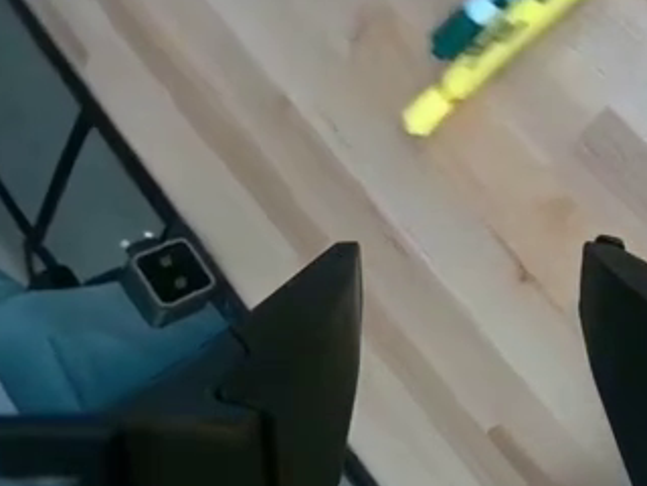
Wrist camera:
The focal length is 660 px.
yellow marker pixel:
[506, 45]
